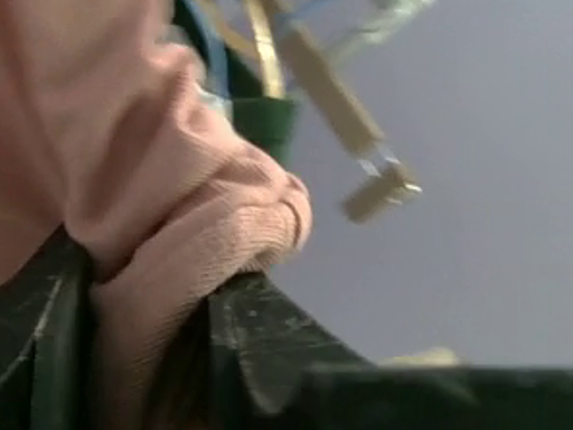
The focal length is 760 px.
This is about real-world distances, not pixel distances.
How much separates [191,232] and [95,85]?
0.094 feet

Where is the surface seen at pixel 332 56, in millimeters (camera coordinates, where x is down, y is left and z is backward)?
(-131, -37, -625)

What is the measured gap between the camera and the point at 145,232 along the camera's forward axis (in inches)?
4.55

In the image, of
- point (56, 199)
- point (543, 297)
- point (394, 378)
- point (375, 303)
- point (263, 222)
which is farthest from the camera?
point (375, 303)

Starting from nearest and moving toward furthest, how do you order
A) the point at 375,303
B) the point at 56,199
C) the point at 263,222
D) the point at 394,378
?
the point at 394,378 → the point at 263,222 → the point at 56,199 → the point at 375,303

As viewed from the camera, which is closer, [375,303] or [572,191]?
[572,191]

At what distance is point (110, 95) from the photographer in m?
0.12

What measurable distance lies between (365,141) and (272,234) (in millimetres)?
480

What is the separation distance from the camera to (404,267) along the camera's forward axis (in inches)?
30.02

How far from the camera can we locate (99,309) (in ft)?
0.38

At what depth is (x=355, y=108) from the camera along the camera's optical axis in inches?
23.27

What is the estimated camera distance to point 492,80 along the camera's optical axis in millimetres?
754

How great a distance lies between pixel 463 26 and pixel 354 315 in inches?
12.21

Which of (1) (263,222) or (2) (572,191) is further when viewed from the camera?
(2) (572,191)

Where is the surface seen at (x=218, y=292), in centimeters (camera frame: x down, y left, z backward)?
(1.1, 1.0, -10.6)

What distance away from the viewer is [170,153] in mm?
114

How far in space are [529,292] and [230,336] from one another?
66.4cm

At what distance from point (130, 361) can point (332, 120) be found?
1.640ft

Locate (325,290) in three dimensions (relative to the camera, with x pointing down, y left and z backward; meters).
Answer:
(0.076, -0.037, -0.792)

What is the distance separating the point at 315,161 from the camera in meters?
0.82

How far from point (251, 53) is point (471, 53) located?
1.207 ft

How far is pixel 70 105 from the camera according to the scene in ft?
0.39

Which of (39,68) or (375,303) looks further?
(375,303)
